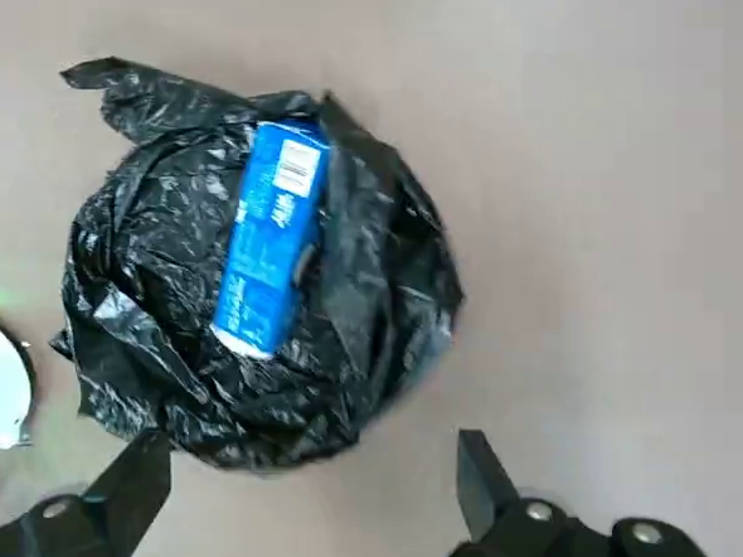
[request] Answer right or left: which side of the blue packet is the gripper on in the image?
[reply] Right.
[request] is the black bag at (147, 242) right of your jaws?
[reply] No.
